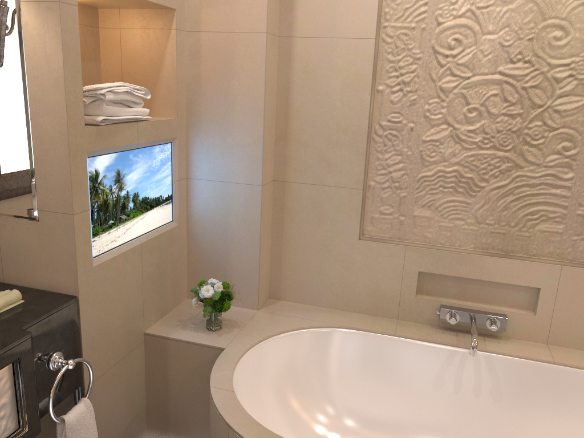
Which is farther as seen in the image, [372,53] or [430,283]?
[430,283]

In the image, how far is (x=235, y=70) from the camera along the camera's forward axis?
2152mm

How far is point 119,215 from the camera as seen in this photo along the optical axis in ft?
6.25

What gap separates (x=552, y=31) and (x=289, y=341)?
1.64m

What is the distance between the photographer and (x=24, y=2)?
59.1 inches

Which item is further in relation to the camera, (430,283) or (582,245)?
(430,283)

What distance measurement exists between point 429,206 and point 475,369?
715mm

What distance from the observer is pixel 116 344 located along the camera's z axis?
1947 millimetres

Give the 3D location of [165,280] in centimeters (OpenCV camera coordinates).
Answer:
(-57, 28, 227)

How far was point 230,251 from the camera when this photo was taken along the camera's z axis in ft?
7.75

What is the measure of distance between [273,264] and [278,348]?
446mm

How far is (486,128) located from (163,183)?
1.38m

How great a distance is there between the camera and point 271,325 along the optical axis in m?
2.25

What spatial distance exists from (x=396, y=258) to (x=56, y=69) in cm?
155

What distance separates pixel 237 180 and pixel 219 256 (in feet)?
1.26

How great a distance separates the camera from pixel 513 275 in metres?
2.17

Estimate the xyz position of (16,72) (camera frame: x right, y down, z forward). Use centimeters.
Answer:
(-85, -45, 156)

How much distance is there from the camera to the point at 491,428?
2072mm

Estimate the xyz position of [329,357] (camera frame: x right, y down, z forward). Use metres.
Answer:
(0.17, 0.62, 2.26)

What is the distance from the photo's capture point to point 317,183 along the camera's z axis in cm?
232

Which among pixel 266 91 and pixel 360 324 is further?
pixel 360 324
